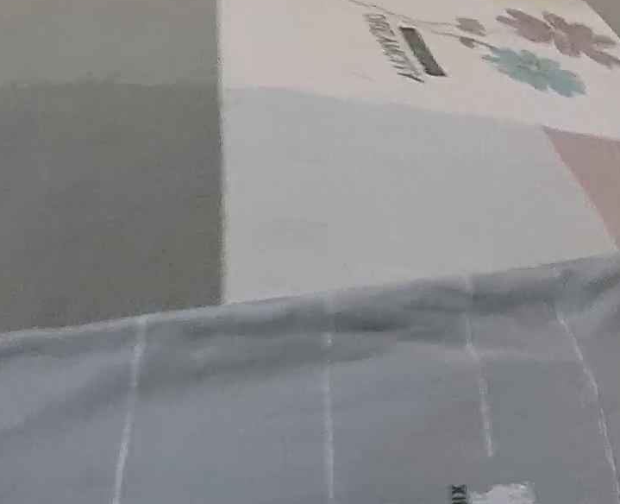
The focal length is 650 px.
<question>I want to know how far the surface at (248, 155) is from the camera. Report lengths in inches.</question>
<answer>approximately 10.5in</answer>
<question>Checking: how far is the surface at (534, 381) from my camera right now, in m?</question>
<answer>approximately 0.191m</answer>
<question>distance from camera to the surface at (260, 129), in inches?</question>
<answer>approximately 11.2in</answer>
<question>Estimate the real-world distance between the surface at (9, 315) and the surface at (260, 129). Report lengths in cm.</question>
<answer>approximately 14.3cm</answer>
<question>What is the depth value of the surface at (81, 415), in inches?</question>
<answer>approximately 6.2in</answer>
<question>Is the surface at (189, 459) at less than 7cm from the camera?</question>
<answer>no</answer>
